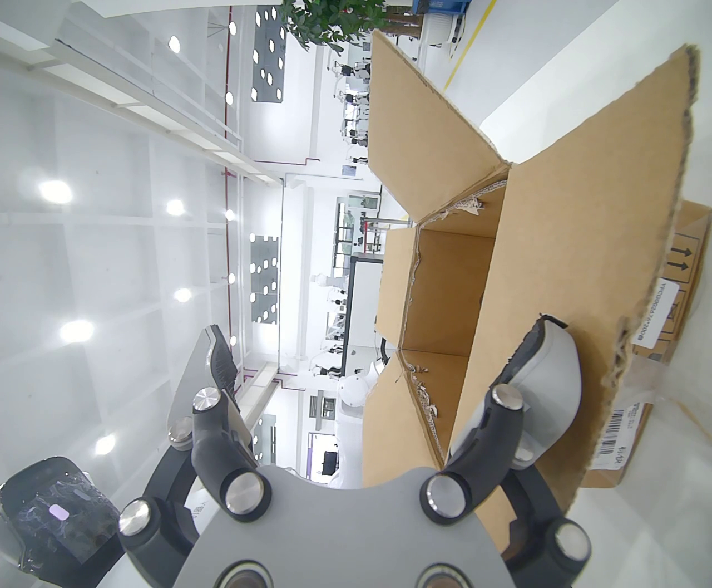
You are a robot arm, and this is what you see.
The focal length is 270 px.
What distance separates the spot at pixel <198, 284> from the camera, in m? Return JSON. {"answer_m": 4.898}
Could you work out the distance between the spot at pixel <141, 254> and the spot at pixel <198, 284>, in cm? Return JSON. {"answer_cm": 117.7}
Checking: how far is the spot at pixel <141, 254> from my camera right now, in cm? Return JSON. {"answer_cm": 382.6}
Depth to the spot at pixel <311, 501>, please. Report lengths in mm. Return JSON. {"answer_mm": 58}
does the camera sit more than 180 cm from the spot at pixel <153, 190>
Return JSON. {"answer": true}
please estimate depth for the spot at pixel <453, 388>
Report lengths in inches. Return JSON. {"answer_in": 13.9}
